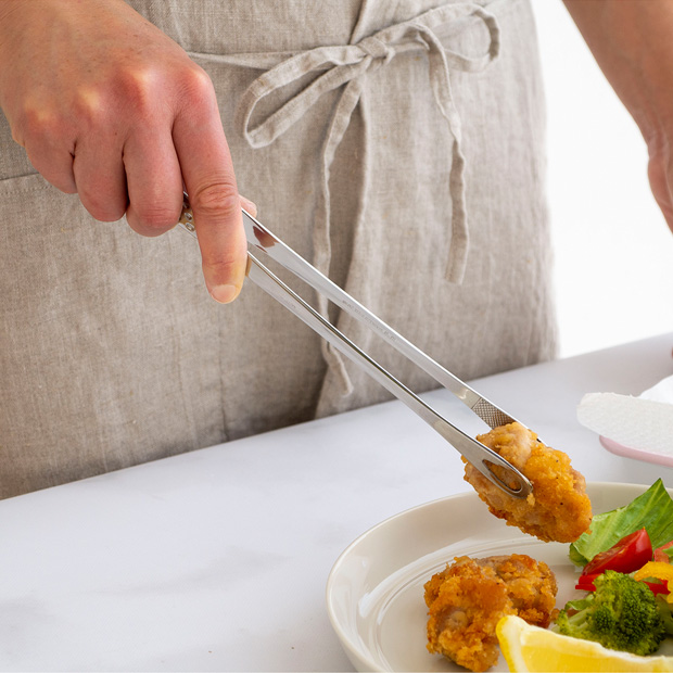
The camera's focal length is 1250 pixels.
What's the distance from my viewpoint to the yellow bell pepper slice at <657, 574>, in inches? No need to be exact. The yellow bell pepper slice at <657, 574> sits about 24 inches away.
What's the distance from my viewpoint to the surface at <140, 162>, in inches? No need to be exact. The surface at <140, 162> sits about 26 inches away.
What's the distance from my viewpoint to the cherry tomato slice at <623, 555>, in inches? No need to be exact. The cherry tomato slice at <623, 555> sits about 25 inches away.
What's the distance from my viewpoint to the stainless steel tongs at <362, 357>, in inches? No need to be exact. The stainless steel tongs at <362, 357> sits about 26 inches away.
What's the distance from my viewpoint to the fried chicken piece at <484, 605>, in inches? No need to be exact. The fried chicken piece at <484, 605> sits about 24 inches away.
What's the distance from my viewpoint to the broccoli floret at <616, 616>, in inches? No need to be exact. The broccoli floret at <616, 616> sits about 23 inches away.
